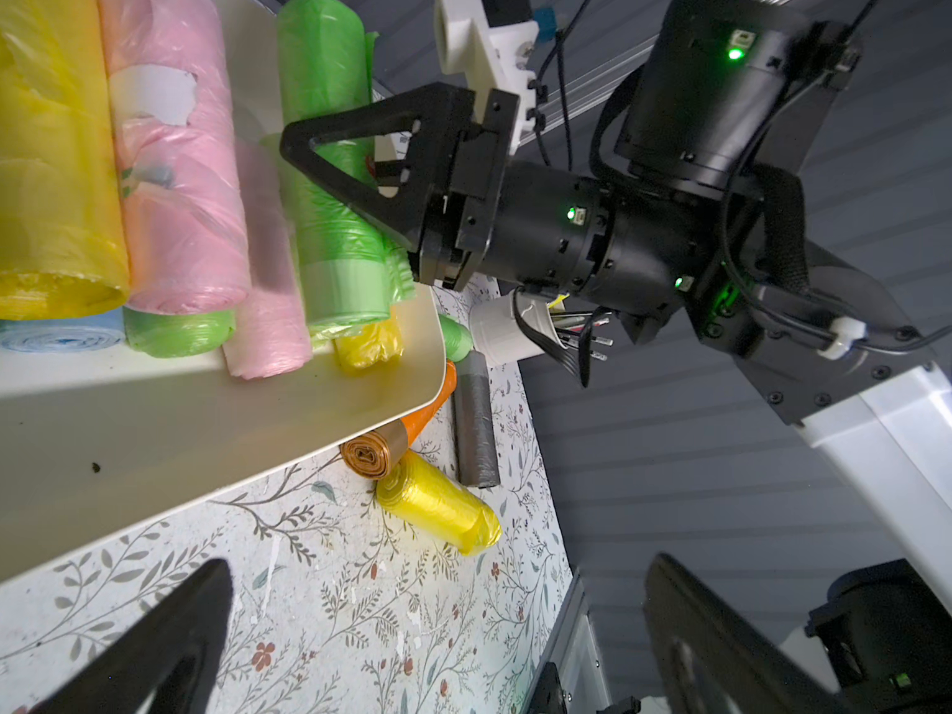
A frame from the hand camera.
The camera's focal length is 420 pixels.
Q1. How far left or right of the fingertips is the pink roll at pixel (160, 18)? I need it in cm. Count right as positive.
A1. -11

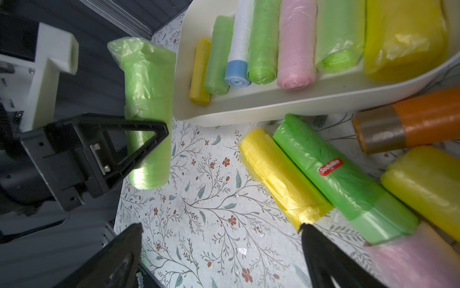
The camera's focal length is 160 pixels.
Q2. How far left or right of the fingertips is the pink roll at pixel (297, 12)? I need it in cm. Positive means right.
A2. 10

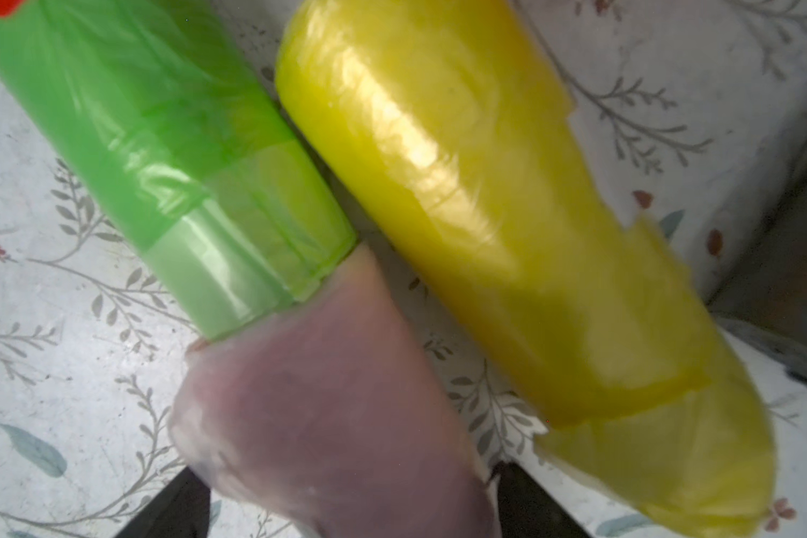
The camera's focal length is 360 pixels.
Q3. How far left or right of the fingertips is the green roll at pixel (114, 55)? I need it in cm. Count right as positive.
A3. -4

